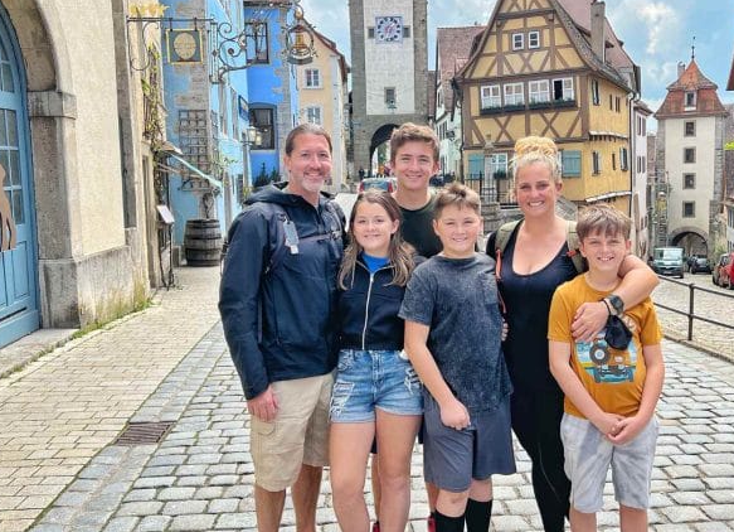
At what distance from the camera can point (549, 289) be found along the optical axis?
10.8 ft

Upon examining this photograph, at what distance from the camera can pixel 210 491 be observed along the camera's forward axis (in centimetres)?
466

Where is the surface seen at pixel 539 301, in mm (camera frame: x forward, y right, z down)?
(3288, 713, 148)

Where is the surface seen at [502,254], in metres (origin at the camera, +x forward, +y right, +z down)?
(3.48, 0.60, -0.05)

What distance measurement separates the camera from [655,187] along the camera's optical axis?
58852mm

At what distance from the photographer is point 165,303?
41.3 feet

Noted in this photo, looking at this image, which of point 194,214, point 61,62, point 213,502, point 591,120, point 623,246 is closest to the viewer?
point 623,246

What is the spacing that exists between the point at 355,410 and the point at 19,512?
2210 millimetres

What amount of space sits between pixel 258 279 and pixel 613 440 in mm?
1537

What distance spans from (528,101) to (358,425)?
31.1m

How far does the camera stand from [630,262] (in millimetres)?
3216

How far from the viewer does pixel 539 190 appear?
11.0 feet

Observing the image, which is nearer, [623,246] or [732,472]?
[623,246]

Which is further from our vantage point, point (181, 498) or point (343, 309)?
point (181, 498)

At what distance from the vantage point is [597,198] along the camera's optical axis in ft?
115

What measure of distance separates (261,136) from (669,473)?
30.5m

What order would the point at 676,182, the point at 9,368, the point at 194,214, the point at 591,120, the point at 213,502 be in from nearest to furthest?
the point at 213,502 → the point at 9,368 → the point at 194,214 → the point at 591,120 → the point at 676,182

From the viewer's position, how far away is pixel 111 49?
1123cm

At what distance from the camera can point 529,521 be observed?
4161mm

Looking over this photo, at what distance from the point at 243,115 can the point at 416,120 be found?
1943 centimetres

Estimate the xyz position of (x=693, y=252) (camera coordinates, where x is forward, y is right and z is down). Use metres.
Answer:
(58.10, 23.98, -0.98)

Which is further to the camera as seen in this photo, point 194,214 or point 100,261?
point 194,214

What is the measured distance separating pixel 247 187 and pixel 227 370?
2173 centimetres
